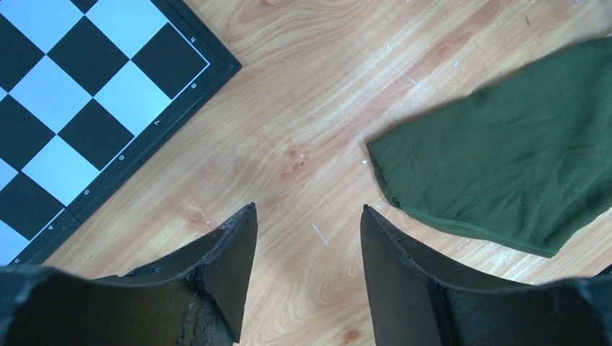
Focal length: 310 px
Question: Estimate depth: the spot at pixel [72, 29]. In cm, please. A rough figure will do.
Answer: 19cm.

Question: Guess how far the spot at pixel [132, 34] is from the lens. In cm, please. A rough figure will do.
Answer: The camera is 20cm from the spot at pixel [132, 34].

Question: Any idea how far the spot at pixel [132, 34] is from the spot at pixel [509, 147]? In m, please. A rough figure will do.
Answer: It's about 0.29m.

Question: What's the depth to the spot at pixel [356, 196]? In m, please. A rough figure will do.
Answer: Looks like 0.26m.

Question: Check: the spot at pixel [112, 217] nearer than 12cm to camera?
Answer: no

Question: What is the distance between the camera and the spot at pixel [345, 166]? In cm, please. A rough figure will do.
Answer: Depth: 25cm.

